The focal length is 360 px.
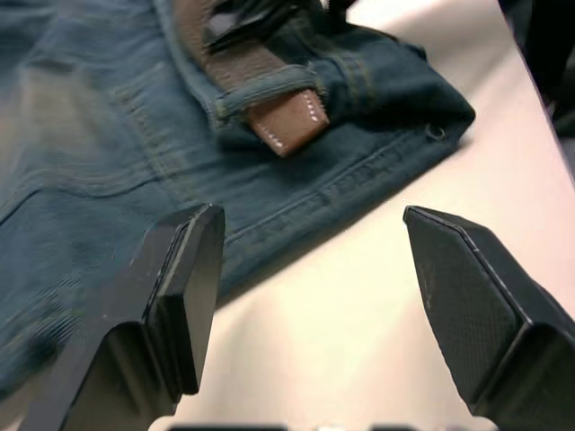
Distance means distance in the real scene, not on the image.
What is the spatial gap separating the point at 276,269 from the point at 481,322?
0.325 feet

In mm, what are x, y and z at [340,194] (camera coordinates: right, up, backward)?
(26, 10, -162)

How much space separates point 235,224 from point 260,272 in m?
0.02

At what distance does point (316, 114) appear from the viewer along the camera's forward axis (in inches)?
6.15

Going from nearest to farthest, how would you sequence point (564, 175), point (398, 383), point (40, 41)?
1. point (398, 383)
2. point (564, 175)
3. point (40, 41)

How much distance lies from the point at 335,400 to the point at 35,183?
15.2cm

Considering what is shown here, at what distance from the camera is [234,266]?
14.2 centimetres

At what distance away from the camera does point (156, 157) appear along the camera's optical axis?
0.17m

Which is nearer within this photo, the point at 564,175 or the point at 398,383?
the point at 398,383

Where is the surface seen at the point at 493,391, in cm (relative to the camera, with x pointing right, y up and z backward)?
(3.8, -3.2, -6.2)

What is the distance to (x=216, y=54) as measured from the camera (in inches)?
7.13

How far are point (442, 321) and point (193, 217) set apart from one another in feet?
0.19

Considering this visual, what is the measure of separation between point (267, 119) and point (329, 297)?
8.2cm

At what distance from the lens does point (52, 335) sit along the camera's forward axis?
115 millimetres

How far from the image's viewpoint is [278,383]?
12.4 centimetres

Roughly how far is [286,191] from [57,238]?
3.75 inches

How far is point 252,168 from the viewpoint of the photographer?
0.17 metres

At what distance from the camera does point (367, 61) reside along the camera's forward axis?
17.4 centimetres

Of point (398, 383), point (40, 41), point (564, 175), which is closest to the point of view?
point (398, 383)

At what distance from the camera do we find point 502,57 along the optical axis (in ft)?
0.72

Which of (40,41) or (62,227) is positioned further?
(40,41)

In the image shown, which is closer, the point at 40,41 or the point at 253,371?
the point at 253,371

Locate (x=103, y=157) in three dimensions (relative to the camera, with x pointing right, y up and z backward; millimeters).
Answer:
(-87, 28, -171)
